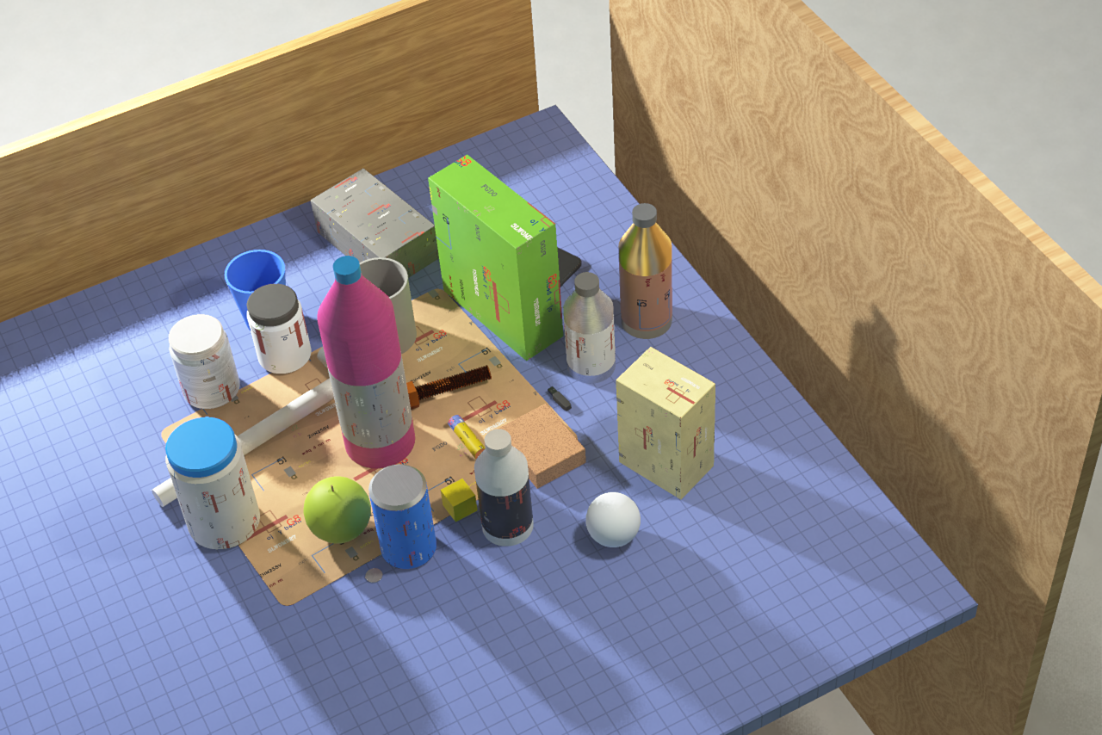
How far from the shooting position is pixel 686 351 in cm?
237.1

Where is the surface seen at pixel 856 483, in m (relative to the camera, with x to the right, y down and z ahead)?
(0.365, 0.139, 2.218)

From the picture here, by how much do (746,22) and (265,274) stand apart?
2.299 ft

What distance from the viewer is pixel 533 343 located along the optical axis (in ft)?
7.744

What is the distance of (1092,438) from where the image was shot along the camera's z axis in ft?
6.359

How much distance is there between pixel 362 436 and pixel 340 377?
0.341 ft

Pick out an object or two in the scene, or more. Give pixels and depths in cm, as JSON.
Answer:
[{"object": "bolt", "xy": [446, 385], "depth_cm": 232.7}, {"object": "battery", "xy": [466, 435], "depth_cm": 227.4}]

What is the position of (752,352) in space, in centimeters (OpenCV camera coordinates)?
(25.7, -1.9, 236.4)

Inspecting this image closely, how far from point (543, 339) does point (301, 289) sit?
0.349 metres

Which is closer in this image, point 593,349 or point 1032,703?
point 593,349

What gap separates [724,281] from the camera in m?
2.659

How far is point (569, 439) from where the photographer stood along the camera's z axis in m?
2.248

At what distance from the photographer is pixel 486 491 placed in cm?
211.1

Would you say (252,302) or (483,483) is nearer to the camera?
(483,483)

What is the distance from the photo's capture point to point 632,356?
237.0 cm

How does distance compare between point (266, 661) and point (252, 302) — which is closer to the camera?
point (266, 661)

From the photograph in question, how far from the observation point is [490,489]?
2.105 metres

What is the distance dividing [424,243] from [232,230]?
1.178ft
